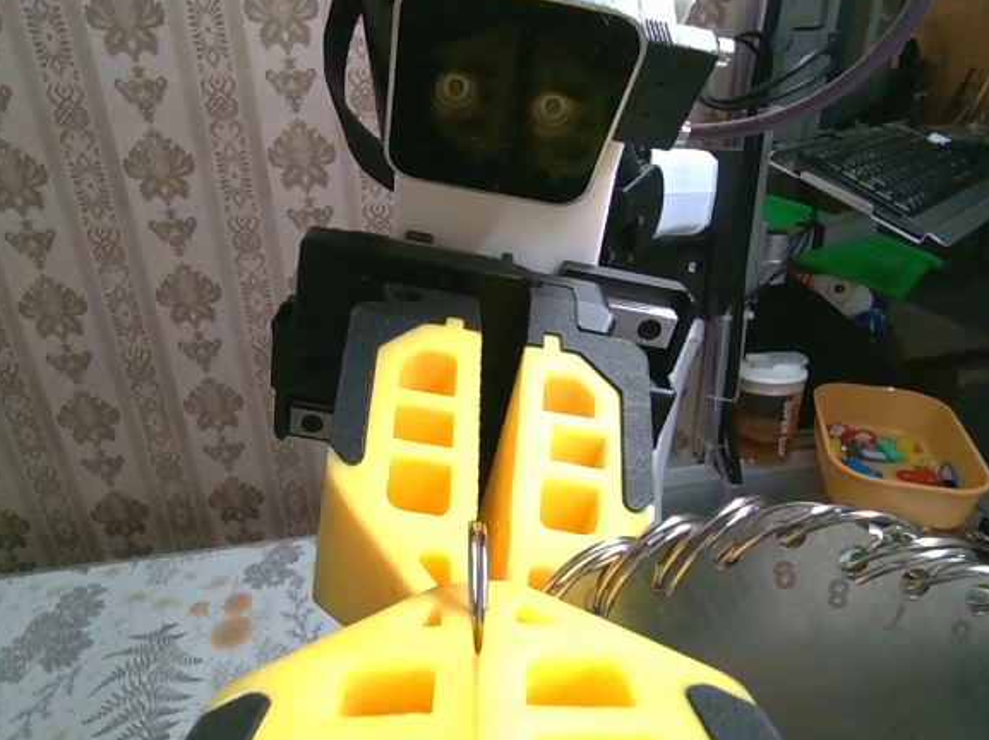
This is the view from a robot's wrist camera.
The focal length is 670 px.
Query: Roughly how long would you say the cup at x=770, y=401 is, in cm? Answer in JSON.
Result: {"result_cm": 12.1}
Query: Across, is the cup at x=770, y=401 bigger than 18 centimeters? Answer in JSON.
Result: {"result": false}
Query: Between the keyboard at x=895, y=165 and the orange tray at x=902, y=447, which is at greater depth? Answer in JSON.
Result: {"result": "orange tray"}
